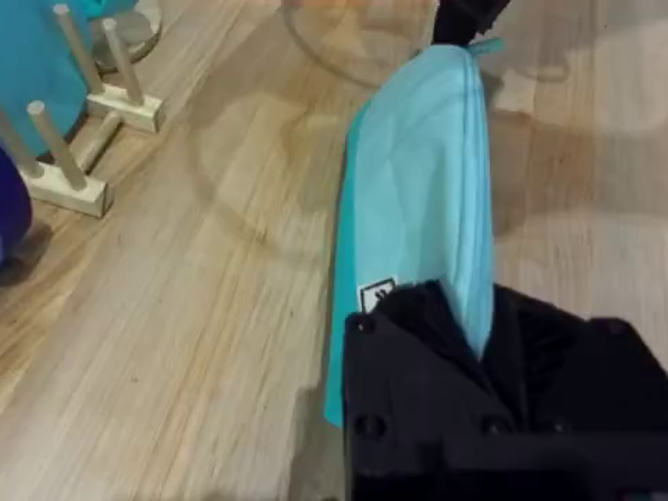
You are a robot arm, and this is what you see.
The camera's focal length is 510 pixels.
From the viewpoint of this photo, the surface at [277, 121] is 33.5cm away.
The surface at [663, 141] sits 36.5cm from the camera.
The distance between the lens and the surface at [52, 99] is 28.4cm.
Looking at the surface at [503, 294] and the surface at [95, 283], the one further back is the surface at [95, 283].
The surface at [315, 116] lies at roughly 34.1cm from the camera.
